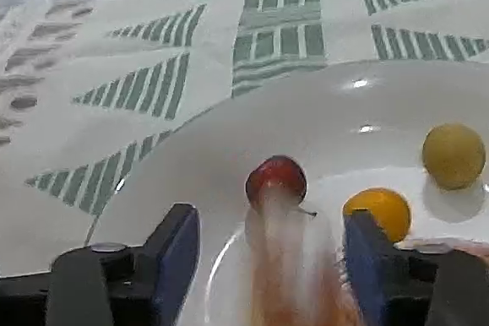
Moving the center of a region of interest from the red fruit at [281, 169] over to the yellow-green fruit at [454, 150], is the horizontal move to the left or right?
right
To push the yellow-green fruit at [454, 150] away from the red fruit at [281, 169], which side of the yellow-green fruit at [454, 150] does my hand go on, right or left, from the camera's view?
left
